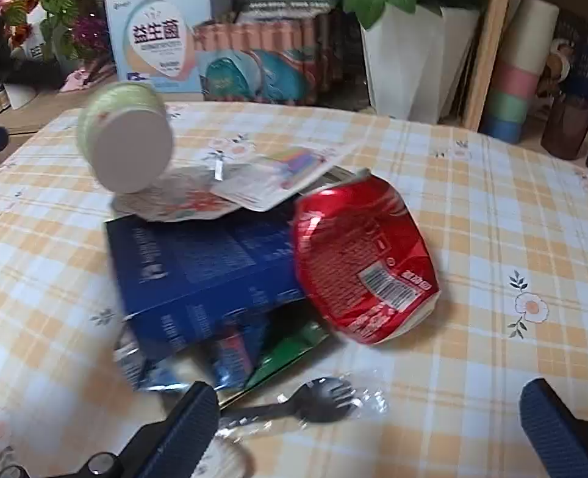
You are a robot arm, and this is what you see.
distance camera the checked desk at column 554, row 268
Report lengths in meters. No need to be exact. 0.28 m
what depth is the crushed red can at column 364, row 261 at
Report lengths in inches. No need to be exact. 9 in
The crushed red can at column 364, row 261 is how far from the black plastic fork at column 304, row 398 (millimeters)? 92 mm
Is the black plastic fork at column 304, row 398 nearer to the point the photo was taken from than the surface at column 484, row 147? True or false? true
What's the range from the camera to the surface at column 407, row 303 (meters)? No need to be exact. 0.21 m
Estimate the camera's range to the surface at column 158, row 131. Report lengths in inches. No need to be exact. 10 in
